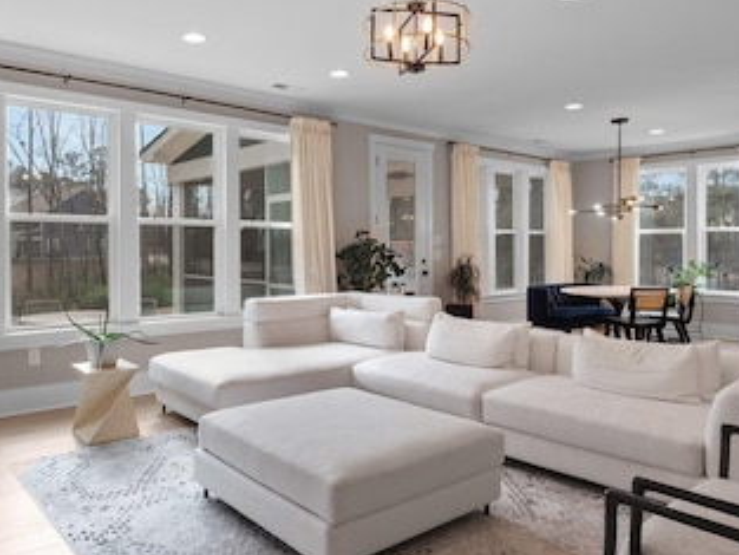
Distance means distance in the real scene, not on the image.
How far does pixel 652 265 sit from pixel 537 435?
6901 mm

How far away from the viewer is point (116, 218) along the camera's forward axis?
15.0 feet

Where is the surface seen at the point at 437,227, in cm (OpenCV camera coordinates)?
(75, -62, 748)

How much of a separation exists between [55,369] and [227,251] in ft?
5.99

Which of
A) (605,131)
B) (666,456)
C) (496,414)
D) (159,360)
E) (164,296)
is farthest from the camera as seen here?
(605,131)

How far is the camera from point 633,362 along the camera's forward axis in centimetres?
337

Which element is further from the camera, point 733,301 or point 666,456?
point 733,301

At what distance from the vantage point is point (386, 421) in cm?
269

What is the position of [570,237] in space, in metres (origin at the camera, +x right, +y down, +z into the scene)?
(2.88, -0.63, 9.44)

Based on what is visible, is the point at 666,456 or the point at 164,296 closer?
the point at 666,456

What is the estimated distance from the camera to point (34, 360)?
4.09 metres

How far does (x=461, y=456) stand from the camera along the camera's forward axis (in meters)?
2.57

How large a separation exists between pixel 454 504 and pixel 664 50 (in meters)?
3.86

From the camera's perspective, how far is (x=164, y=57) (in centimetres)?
426

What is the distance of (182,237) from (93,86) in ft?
4.87

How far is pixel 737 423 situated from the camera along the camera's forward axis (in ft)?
8.81

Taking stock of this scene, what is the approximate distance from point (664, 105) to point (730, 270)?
3.20 metres

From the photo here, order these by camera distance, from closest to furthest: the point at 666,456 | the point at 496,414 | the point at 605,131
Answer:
the point at 666,456 < the point at 496,414 < the point at 605,131

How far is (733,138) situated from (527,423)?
6792 mm

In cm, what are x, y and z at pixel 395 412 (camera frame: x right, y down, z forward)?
(9, 62, 284)

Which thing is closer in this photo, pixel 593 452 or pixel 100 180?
pixel 593 452

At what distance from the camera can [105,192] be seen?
457 centimetres

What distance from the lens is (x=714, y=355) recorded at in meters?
3.28
